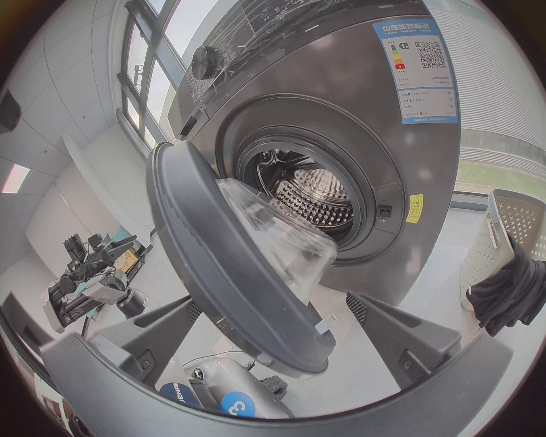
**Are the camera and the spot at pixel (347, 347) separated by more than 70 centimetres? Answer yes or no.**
No.

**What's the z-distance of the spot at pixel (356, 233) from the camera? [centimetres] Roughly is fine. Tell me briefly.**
Looks like 27 centimetres.

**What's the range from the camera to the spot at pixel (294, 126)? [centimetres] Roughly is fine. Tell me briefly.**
Approximately 19 centimetres.

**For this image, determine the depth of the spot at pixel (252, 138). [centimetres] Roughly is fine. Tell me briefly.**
25 centimetres.

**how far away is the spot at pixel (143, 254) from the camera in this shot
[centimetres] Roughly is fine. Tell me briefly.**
205 centimetres or so.

